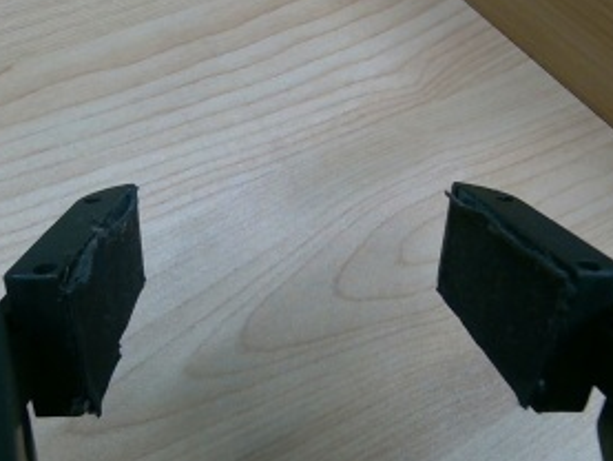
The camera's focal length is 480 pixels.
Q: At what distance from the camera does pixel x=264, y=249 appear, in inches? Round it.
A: The camera is 5 inches from pixel x=264, y=249.
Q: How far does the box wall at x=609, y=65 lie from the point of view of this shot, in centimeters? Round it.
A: I'd estimate 17 centimeters.
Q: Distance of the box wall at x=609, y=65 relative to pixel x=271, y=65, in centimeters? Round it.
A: Estimated: 11 centimeters.
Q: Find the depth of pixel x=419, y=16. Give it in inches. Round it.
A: Somewhere near 8 inches.
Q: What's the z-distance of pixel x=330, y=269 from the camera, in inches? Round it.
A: Depth: 5 inches.
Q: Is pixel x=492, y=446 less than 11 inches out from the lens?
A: Yes
